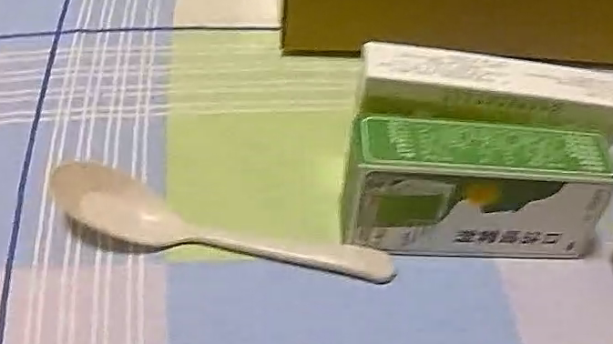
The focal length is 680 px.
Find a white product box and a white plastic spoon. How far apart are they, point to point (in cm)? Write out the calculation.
White product box: pixel (405, 81), depth ~ 26.8 cm
White plastic spoon: pixel (97, 197), depth ~ 28.0 cm
Gap across the image ~ 13.9 cm
Depth gap = 28.0 - 26.8 = 1.2 cm
Straight-line distance = sqrt(gap across the image**2 + depth gap**2) = sqrt(13.9**2 + 1.2**2) = 14.0 cm
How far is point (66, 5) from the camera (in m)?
0.383
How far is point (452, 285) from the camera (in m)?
0.292
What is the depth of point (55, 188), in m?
0.270
